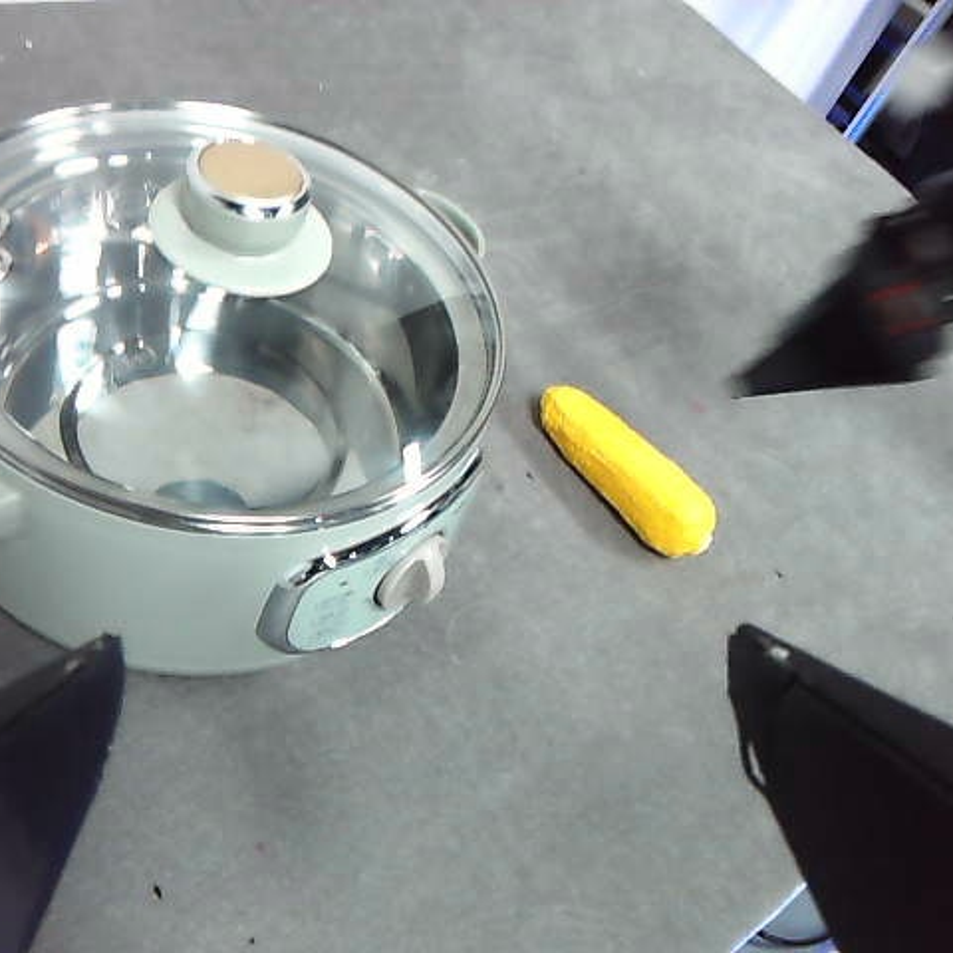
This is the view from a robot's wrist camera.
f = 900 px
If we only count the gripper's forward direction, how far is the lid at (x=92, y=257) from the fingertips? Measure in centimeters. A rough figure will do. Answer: Something like 31 cm.
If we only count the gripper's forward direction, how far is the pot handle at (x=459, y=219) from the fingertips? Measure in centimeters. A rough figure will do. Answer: Something like 38 cm.
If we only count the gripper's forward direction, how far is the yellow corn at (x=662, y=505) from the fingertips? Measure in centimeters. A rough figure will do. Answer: Something like 36 cm.
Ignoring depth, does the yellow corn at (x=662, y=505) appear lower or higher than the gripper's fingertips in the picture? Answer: The yellow corn at (x=662, y=505) is higher in the picture.
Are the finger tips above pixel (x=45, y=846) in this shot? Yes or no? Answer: Yes.
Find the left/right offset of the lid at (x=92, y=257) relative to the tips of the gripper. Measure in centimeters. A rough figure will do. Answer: 15 cm to the left or so.
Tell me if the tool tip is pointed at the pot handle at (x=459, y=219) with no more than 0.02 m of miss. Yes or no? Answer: No.
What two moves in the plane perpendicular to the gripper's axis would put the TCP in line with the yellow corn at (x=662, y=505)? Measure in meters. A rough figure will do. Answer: It's 0.13 m to the right and 0.12 m down.
